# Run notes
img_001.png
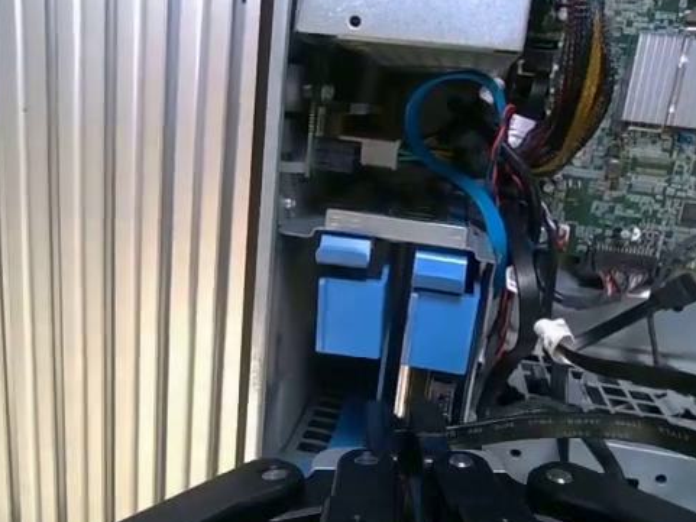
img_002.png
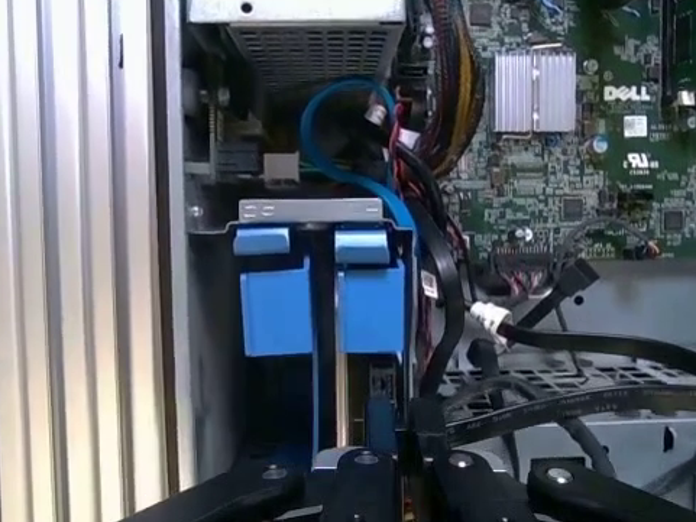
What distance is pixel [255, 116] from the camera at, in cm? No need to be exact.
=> About 22 cm.
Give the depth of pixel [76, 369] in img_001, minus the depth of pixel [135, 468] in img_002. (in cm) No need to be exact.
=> 6 cm.
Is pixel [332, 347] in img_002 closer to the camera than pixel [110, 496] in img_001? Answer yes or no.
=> Yes.
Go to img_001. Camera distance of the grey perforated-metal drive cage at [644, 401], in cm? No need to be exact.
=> About 28 cm.
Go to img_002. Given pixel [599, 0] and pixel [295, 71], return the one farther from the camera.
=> Pixel [599, 0].
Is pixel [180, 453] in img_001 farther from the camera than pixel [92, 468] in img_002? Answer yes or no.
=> Yes.
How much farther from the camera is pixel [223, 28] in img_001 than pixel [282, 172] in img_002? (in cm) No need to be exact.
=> 10 cm.
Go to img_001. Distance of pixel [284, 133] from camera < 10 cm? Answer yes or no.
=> No.
